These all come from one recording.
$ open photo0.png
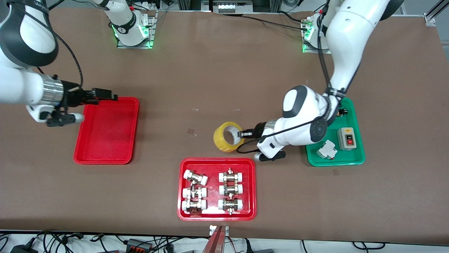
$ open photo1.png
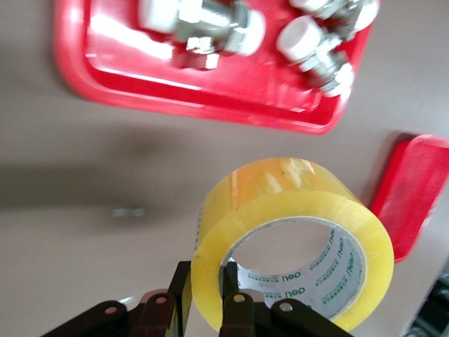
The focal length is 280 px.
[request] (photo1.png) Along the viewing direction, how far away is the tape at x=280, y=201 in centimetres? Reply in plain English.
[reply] The depth of the tape at x=280, y=201 is 12.9 centimeters.
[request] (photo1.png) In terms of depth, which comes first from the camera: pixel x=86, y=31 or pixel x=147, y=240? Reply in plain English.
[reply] Between pixel x=147, y=240 and pixel x=86, y=31, the nearer to the camera turns out to be pixel x=86, y=31.
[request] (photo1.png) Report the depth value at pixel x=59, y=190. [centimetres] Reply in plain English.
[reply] The distance from the camera to pixel x=59, y=190 is 26.2 centimeters.
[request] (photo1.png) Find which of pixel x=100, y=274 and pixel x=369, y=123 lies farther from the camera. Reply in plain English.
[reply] In terms of distance to the camera, between pixel x=100, y=274 and pixel x=369, y=123 the larger belongs to pixel x=369, y=123.
